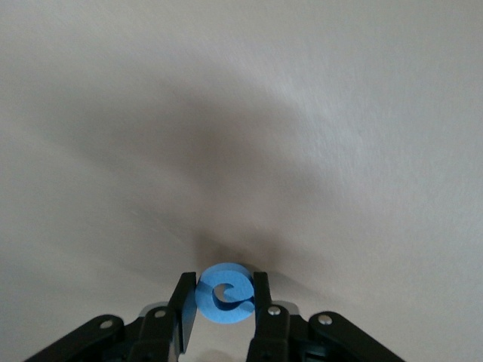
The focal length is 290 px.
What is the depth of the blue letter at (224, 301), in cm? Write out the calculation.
Physical size ≈ 3.2 cm
Opposite edges: (223, 263), (225, 323)
Size in the image = sqrt((225 - 223)^2 + (323 - 263)^2) = 60 px
Distance = focal length * physical size / size in the image = 290 * 3.2 / 60 = 15.5 cm
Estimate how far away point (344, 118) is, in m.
0.143
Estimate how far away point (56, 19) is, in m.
0.137
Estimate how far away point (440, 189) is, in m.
0.149
